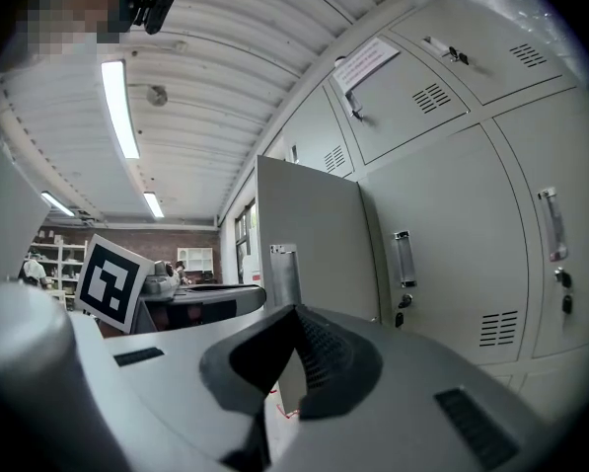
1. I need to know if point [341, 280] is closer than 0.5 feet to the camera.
no
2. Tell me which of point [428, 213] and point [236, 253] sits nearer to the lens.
point [428, 213]
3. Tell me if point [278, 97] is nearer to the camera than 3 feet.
no
